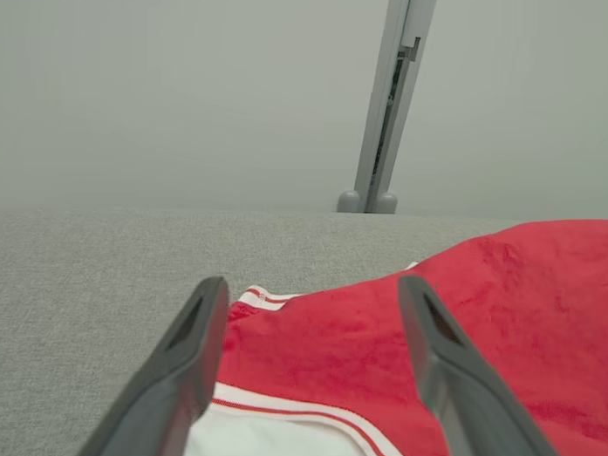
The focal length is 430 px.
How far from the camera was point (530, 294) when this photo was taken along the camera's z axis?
0.867 feet

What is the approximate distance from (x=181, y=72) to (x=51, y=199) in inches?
12.09

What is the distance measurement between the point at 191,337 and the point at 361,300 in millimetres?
182

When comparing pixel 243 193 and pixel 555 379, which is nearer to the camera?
pixel 555 379

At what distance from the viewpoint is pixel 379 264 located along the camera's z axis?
1.147 ft

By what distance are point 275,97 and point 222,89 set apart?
0.080 m

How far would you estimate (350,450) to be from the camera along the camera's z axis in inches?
7.36

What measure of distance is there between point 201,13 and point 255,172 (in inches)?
9.68

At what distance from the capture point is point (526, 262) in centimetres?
27.6

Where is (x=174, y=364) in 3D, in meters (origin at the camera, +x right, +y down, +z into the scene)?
(-0.023, 0.025, 0.076)

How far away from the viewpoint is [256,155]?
28.69 inches

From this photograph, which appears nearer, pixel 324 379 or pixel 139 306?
pixel 324 379

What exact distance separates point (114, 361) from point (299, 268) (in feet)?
0.482

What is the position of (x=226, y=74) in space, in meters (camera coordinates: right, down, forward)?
(-0.115, -0.228, 0.659)

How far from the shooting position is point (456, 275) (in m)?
0.279

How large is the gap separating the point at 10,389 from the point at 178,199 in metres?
0.553

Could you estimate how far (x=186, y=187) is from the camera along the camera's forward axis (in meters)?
0.744

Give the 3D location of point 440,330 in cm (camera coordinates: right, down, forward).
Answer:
(2.8, 2.1, 8.5)

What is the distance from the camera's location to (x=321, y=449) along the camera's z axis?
187 mm

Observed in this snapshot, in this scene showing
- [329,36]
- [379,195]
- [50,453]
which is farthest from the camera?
[379,195]

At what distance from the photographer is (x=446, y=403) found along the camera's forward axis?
74 mm

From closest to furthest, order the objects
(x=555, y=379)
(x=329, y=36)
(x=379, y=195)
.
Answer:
1. (x=555, y=379)
2. (x=329, y=36)
3. (x=379, y=195)
